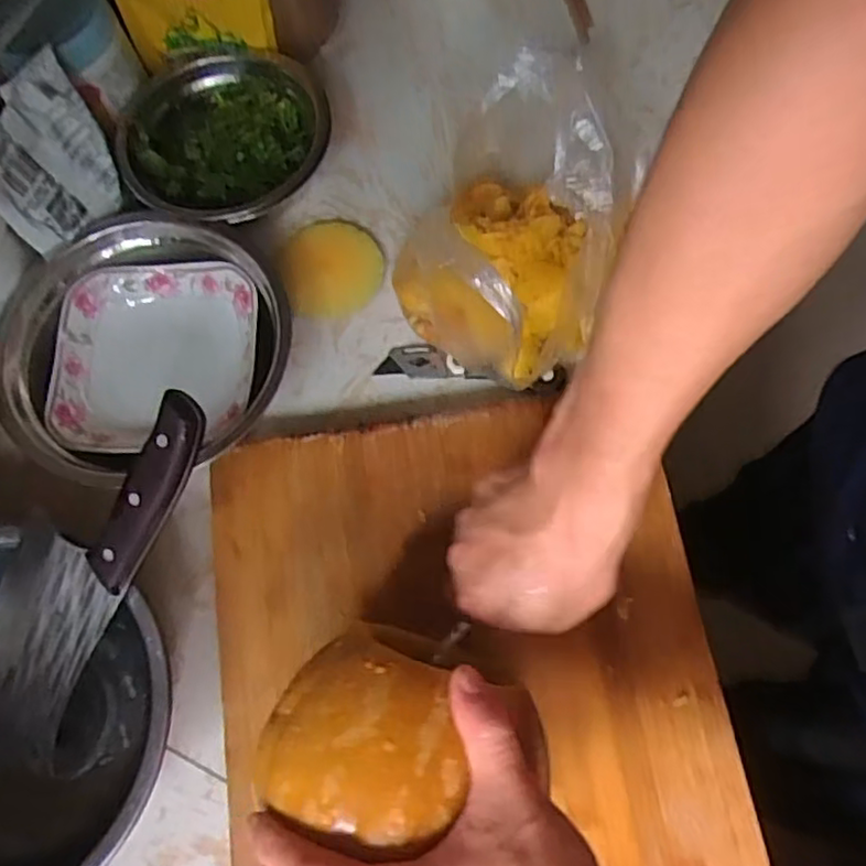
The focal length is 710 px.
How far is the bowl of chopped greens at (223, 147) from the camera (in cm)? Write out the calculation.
Opposite edges: (116, 137), (330, 137)
True span ≈ 17.9 cm
Span in the image = 330 − 116 = 214 px
Depth = focal length × true span / span in the image = 710 × 17.9 / 214 = 59.4 cm
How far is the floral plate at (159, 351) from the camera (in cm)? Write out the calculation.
Opposite edges: (53, 356), (255, 356)
True span ≈ 15.4 cm
Span in the image = 255 − 53 = 202 px
Depth = focal length × true span / span in the image = 710 × 15.4 / 202 = 54.1 cm
